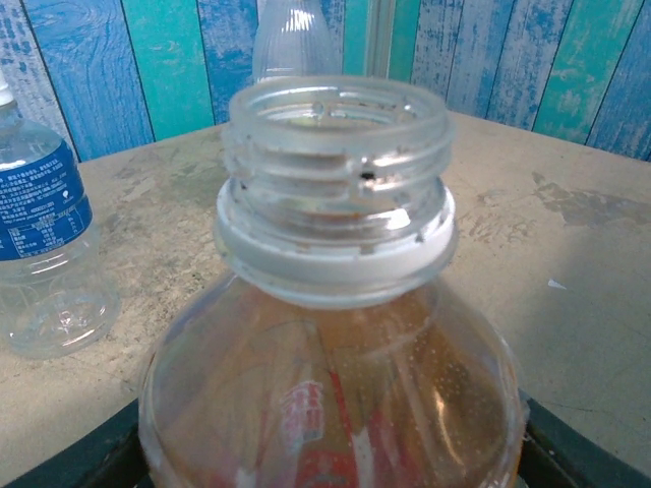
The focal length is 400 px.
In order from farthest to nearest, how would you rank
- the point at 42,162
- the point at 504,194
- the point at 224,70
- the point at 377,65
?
the point at 377,65, the point at 224,70, the point at 504,194, the point at 42,162

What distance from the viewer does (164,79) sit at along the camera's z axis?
503 millimetres

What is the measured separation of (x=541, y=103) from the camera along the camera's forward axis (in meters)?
0.618

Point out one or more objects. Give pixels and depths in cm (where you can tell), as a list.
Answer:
- orange bottle (326, 386)
- blue-label bottle (41, 234): 19.3 cm

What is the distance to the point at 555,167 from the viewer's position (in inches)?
18.99

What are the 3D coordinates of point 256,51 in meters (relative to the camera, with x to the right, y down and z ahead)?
(-0.050, -0.137, 0.281)

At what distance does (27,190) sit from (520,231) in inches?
14.34

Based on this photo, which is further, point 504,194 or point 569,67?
point 569,67

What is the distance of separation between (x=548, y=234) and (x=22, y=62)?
1.763 ft

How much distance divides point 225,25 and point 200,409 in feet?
1.897

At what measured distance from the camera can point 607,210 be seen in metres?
0.398

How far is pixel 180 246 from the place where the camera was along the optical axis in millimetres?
327

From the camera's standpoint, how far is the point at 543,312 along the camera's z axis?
27.7 centimetres

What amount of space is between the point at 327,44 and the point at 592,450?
11.25 inches

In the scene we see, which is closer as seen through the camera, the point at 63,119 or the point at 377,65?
the point at 63,119

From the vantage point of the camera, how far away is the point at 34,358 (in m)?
0.231

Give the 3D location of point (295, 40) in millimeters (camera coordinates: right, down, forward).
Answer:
(-22, -140, 270)

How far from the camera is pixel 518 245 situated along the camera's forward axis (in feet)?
1.130
